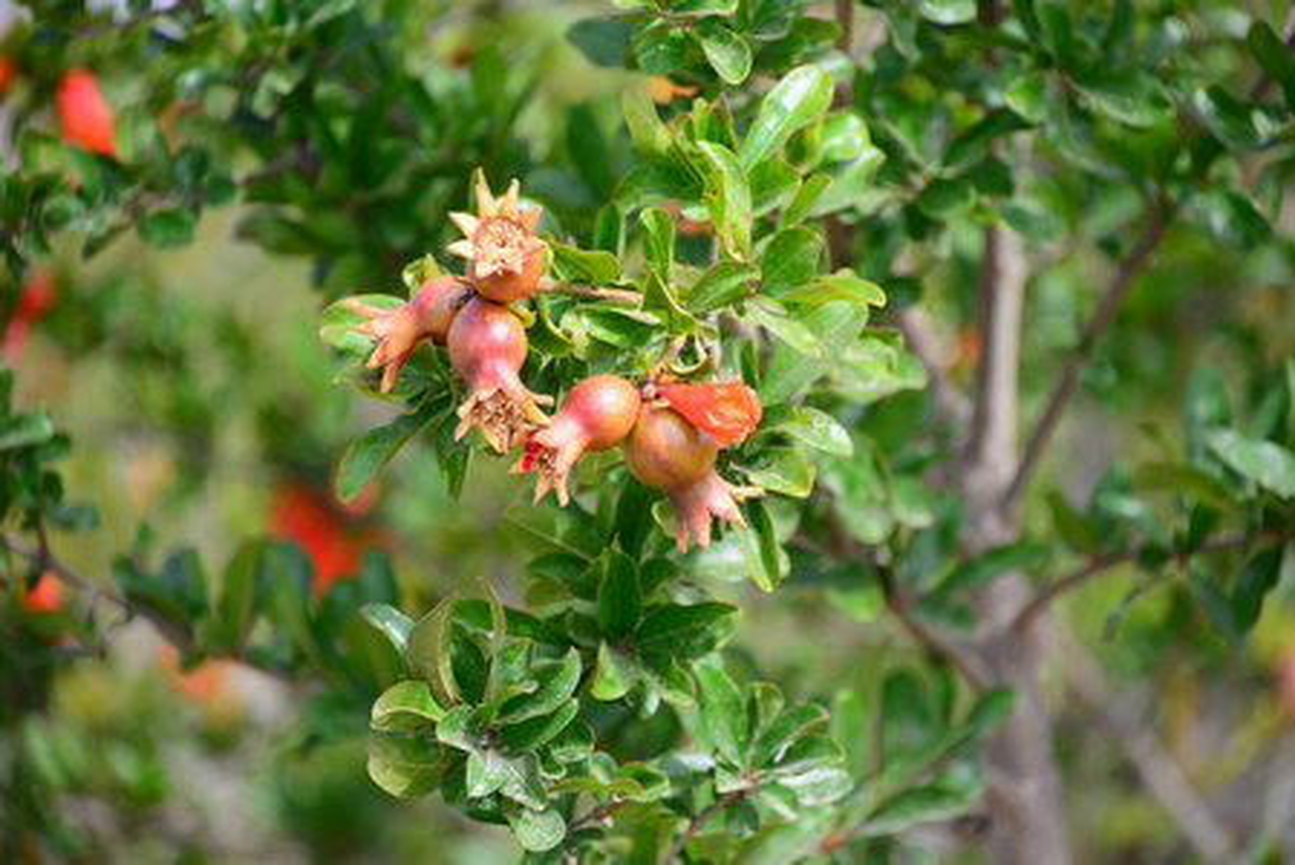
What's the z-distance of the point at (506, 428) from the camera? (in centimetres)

Close to 57.8 centimetres.

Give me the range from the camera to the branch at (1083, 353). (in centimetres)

91.0 centimetres.

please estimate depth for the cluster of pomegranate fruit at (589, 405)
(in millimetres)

Roughly 578 millimetres.

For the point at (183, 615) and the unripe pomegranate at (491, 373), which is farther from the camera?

I think the point at (183, 615).

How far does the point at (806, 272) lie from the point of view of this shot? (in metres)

Roughly 0.631 metres.

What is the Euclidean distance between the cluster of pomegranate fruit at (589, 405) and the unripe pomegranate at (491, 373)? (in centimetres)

About 3.2 centimetres, straight-line.

